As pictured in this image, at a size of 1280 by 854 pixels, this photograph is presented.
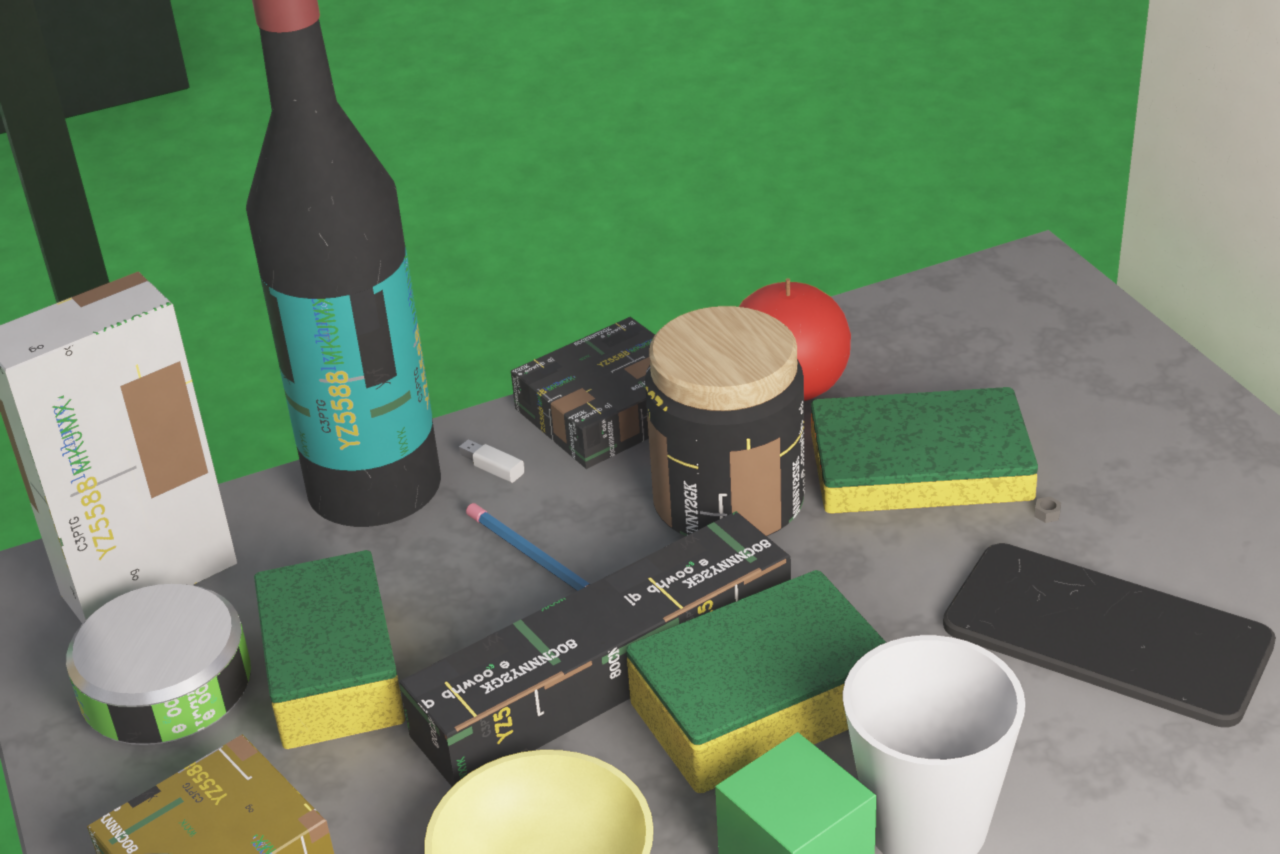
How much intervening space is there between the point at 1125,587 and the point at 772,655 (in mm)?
196

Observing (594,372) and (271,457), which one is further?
(271,457)

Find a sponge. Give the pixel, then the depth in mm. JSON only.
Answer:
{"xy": [327, 649], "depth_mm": 901}

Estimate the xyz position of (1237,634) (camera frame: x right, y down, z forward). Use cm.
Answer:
(29.1, 10.1, 91.5)

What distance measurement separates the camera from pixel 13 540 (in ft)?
7.707

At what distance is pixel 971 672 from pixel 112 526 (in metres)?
0.435

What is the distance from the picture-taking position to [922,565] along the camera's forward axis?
0.980 m

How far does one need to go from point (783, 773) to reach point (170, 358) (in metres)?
0.365

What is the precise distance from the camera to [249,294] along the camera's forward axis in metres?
2.772

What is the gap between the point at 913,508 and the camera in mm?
1017

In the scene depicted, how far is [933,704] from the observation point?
2.751 feet

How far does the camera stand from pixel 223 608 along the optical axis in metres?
0.932

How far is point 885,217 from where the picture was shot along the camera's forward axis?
9.321ft

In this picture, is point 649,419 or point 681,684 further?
point 649,419

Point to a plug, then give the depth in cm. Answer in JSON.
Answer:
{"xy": [493, 460], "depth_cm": 105.5}

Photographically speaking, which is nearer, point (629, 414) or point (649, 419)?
point (649, 419)

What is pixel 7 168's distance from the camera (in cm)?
312.3

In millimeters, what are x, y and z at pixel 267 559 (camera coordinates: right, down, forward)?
(-201, 72, 1014)

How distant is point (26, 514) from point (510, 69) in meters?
1.303
